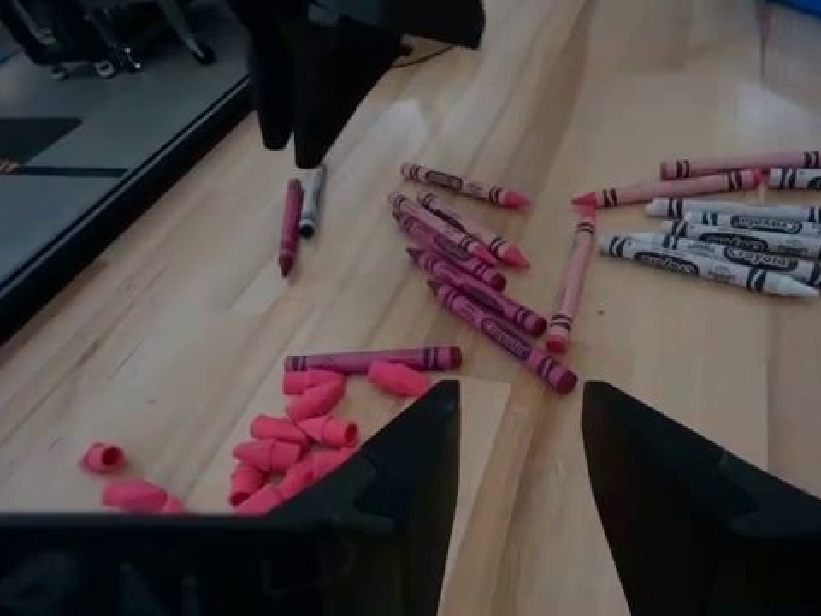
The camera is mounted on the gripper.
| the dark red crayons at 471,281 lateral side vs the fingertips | left |
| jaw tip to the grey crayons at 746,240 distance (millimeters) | 181 |
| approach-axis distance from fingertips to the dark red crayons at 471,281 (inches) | 5.9 |
